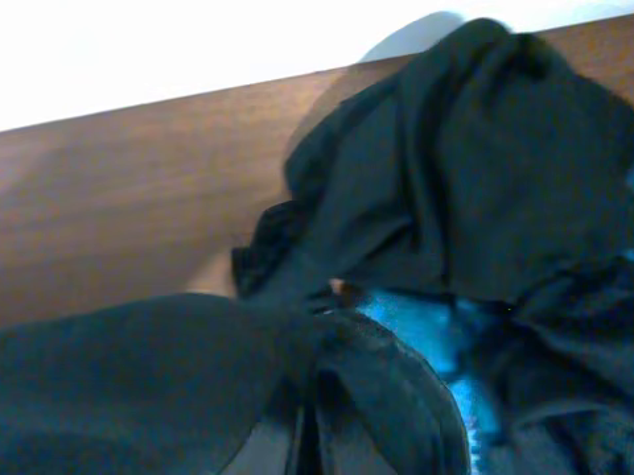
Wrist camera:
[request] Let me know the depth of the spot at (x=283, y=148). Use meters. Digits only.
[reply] 0.402
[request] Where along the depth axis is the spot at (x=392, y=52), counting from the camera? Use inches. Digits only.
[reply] 15.5
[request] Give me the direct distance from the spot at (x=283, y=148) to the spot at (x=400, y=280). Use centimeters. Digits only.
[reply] 17.2
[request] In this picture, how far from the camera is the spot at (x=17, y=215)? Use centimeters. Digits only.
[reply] 42.9
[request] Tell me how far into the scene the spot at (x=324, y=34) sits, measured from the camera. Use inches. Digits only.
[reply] 14.2
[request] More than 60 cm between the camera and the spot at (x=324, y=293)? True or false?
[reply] false
